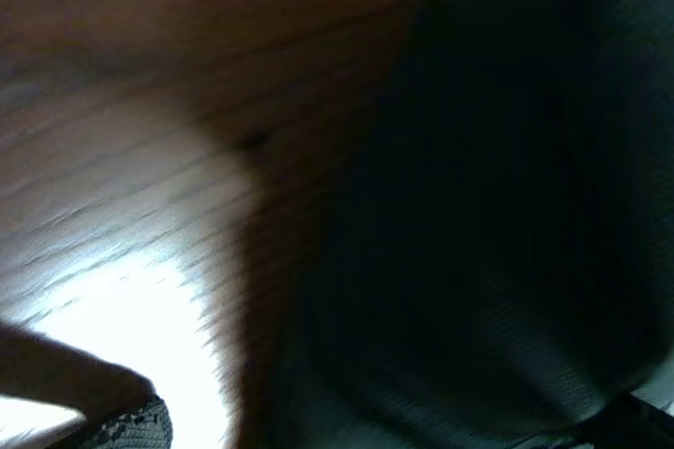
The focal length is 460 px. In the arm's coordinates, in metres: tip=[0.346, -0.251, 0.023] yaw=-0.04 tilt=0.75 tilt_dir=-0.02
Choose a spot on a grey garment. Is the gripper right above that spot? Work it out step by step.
Grey garment: pixel (585, 185)
Where the gripper would land: (351, 394)
Error right in the image ≈ 0.029 m
Error up in the image ≈ 0.048 m
Image right, in the arm's axes = (cos(yaw), sin(yaw)) = (cos(-0.04), sin(-0.04)) = (0.999, -0.040)
Image up, in the arm's axes = (-sin(yaw), cos(yaw)) = (0.040, 0.999)
Move = error right × image right + error up × image up = 0.029 × (0.999, -0.040) + 0.048 × (0.040, 0.999) = (0.031, 0.047) m
Goal = tip + move = (0.346, -0.251) + (0.031, 0.047) = (0.377, -0.204) m
Length of the move = √(0.031² + 0.047²) = 0.056 m
Lined up (within 0.02 m)? 0.056 ≥ 0.02, so no
